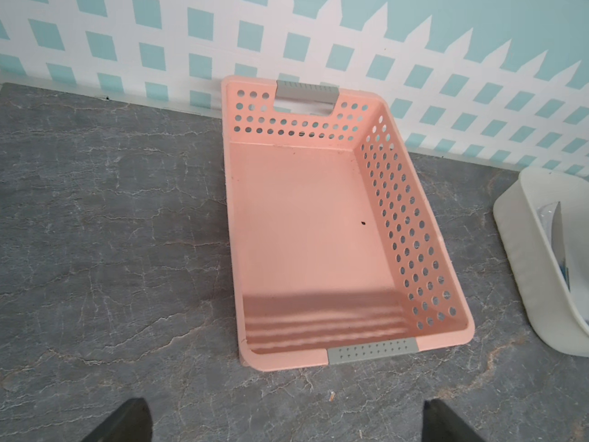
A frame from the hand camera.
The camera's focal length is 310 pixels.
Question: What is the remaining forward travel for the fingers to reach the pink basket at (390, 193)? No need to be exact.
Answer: The pink basket at (390, 193) lies ahead of the gripper tips, along the gripper axis, by 30 cm.

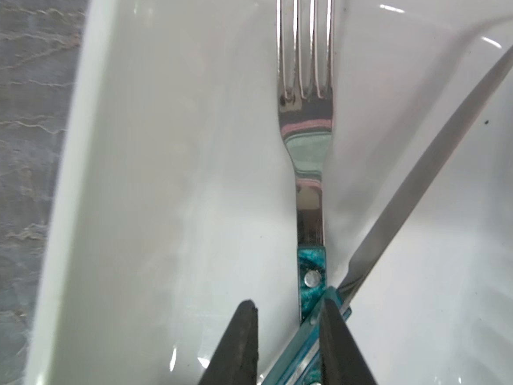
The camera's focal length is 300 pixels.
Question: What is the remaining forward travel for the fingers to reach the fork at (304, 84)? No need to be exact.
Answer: The fork at (304, 84) lies ahead of the gripper tips, along the gripper axis, by 6 cm.

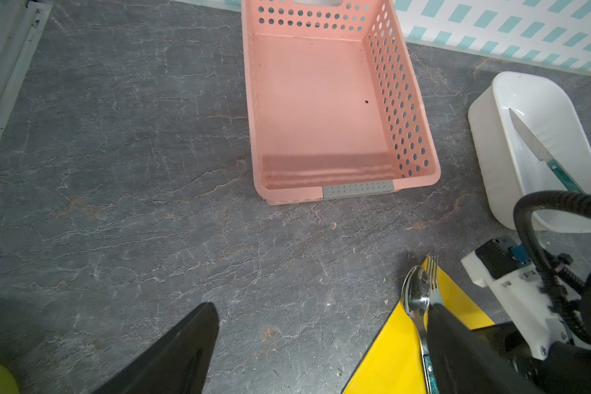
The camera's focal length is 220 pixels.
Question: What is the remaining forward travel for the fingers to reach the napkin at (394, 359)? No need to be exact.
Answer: The napkin at (394, 359) lies ahead of the gripper tips, along the gripper axis, by 9 cm.

